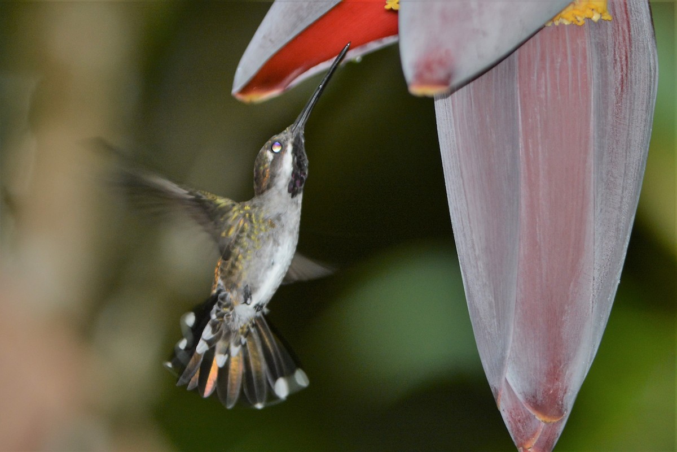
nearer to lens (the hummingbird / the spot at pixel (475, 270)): spot at pixel (475, 270)
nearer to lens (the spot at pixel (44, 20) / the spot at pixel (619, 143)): spot at pixel (619, 143)
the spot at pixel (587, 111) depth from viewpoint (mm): 166
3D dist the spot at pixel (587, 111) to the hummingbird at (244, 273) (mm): 111
